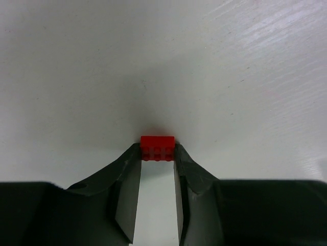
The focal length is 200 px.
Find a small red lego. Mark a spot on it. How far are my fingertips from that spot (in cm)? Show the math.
Where the fingertips would meet: pixel (157, 147), depth ≈ 14.9 cm
Small red lego: pixel (157, 146), depth ≈ 13.9 cm
Ahead = object depth - fingertip depth = 13.9 - 14.9 = -1.0 cm
Right of the fingertips ≈ 0.1 cm
Down from the fingertips ≈ -0.2 cm
Straight-line distance = √(ahead² + right² + down²) = √((-1.0)² + 0.1² + (-0.2)²) = 1.0 cm
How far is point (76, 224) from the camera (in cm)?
5.0
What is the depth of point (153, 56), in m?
0.104
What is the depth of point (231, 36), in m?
0.097
